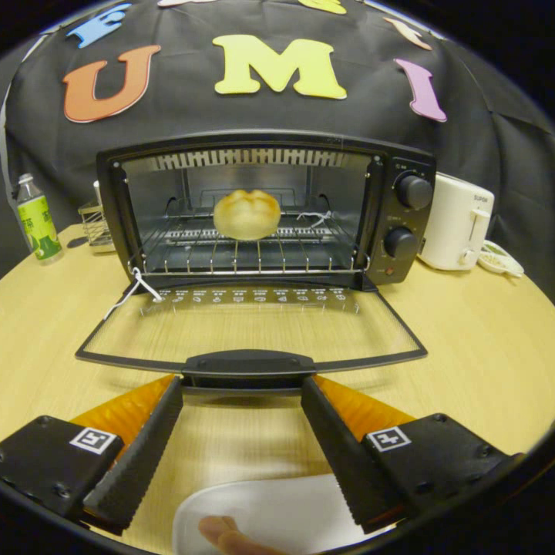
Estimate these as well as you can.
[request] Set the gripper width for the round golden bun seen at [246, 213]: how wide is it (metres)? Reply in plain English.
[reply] The breadth of the round golden bun seen at [246, 213] is about 0.07 metres.
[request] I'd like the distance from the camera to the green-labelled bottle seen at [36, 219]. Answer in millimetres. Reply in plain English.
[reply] The green-labelled bottle seen at [36, 219] appears at a camera distance of 321 millimetres.
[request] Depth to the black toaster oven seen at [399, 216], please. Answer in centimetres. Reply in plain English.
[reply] Along the camera's viewing axis, the black toaster oven seen at [399, 216] is 21 centimetres out.
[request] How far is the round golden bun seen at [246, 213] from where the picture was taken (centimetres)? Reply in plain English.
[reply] The round golden bun seen at [246, 213] is at a depth of 23 centimetres.
